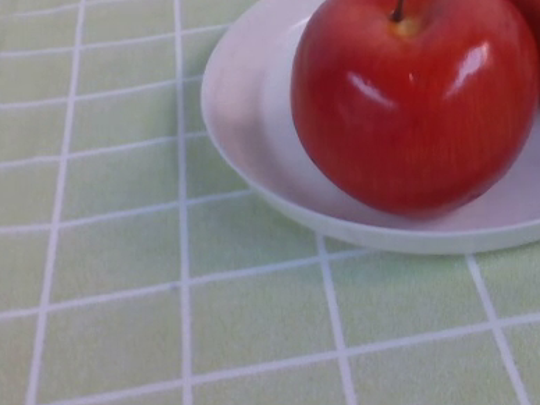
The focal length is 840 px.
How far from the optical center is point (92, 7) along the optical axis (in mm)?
436

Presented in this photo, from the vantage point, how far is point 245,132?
33.4 centimetres

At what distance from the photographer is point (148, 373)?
267 millimetres

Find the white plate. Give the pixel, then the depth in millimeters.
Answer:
(251, 91), 355 millimeters

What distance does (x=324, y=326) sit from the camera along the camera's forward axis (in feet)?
0.884

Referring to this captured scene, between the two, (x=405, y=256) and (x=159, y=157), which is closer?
(x=405, y=256)

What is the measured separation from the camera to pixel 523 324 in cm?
25.8

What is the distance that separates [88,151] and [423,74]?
163mm

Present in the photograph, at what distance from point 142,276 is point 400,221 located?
0.299ft

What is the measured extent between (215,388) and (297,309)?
0.037 metres

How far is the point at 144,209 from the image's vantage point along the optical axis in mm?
321

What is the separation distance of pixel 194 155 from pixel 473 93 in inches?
5.22

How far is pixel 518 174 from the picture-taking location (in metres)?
0.301

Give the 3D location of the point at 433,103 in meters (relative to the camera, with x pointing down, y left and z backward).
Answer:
(-0.029, -0.047, -0.240)

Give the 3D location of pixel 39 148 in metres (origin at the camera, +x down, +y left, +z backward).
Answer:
(-0.023, 0.095, -0.358)

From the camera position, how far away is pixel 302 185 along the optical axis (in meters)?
0.312

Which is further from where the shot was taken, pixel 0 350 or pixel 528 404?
pixel 0 350
